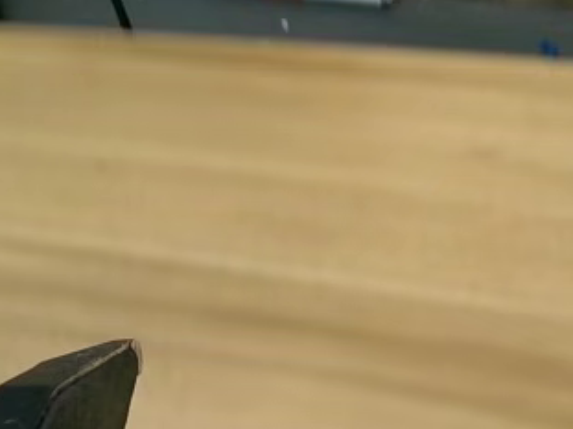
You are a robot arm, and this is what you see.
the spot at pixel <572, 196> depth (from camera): 23.5 cm.
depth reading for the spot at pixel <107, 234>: 27.6 cm.
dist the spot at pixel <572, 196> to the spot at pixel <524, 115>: 3.9 cm.
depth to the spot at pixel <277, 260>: 25.2 cm.
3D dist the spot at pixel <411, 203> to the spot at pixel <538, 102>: 6.1 cm.
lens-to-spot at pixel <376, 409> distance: 21.3 cm.
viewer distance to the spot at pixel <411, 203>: 25.1 cm.
